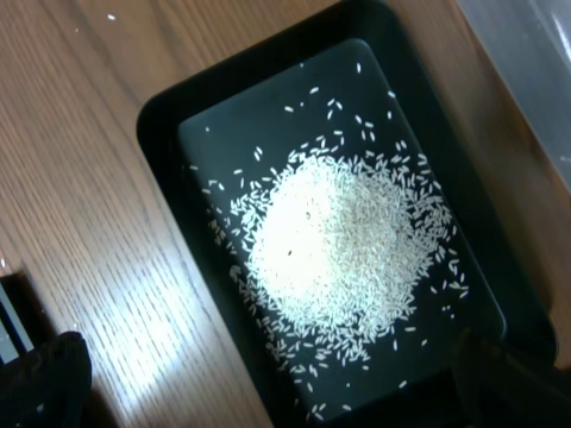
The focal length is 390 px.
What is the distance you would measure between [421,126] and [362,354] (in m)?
0.170

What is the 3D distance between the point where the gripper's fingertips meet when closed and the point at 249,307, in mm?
195

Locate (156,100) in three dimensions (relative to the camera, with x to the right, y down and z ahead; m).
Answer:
(-0.087, -0.076, 0.255)

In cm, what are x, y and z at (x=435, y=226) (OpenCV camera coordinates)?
(10.8, 0.9, 28.3)

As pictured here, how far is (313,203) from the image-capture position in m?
0.284

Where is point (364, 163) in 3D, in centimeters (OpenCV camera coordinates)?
(5.7, -3.7, 28.3)

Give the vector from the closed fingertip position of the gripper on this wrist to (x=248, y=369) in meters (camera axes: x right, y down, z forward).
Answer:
(-0.021, 0.072, 0.168)

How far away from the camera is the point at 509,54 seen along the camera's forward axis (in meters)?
0.283

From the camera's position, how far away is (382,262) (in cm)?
28.3

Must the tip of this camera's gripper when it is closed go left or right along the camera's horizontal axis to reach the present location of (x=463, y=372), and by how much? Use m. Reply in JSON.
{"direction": "right", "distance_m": 0.046}

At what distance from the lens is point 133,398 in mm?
289

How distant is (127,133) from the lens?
0.289 meters

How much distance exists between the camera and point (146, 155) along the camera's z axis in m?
0.254

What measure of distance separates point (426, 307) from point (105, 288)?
0.240m

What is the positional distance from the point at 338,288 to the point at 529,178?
0.522 feet

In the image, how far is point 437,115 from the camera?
263 mm

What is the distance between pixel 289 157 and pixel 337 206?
5.0 centimetres

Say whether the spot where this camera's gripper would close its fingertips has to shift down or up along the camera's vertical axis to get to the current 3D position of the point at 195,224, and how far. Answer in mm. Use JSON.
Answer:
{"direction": "up", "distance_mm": 27}

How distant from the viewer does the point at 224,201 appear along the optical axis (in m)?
0.285

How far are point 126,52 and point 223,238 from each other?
0.160 m

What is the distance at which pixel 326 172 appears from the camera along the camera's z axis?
28.4 centimetres

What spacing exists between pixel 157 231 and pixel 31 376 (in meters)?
0.218
